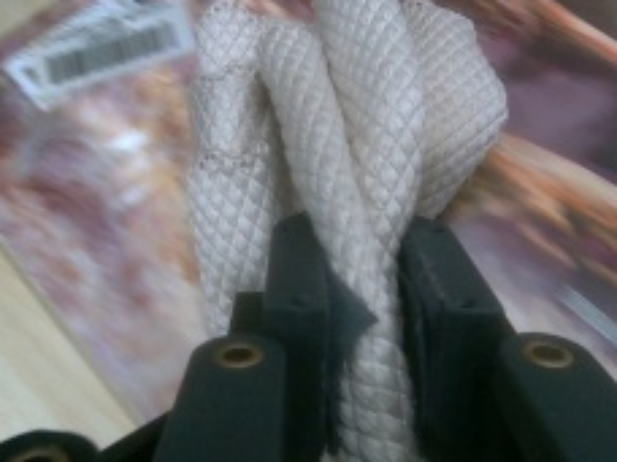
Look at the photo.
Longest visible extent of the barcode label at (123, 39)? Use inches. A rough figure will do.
Looks like 2 inches.
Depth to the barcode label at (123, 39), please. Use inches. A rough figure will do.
It's 6 inches away.
